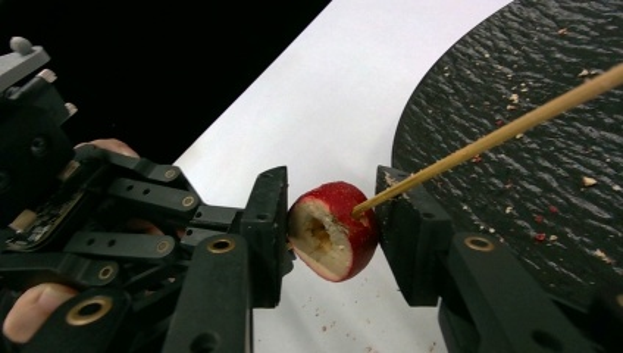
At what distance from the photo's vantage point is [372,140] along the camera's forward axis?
9.48 inches

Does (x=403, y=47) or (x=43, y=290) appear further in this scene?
(x=403, y=47)

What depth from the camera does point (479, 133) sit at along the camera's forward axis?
6.73 inches

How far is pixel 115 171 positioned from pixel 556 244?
0.20m

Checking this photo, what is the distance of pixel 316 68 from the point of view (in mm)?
372

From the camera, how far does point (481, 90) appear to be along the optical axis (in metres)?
0.18

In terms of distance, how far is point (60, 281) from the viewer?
12.5 cm

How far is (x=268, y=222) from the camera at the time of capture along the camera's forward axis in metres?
0.07

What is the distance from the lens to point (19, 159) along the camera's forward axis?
13.1cm

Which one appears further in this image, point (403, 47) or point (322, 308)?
point (403, 47)

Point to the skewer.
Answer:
(500, 133)

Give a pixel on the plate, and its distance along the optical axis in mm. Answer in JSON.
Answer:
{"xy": [529, 147], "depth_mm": 151}

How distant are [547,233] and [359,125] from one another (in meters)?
0.16

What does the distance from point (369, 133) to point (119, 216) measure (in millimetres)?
175

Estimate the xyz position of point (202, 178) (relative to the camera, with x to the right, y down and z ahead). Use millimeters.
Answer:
(-135, 3, 397)

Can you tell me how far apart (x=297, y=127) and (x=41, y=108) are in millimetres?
214

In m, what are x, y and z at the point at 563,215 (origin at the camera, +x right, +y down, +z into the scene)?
(0.101, 0.016, 0.126)

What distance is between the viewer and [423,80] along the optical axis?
0.674 feet

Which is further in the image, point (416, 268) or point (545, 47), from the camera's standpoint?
point (545, 47)
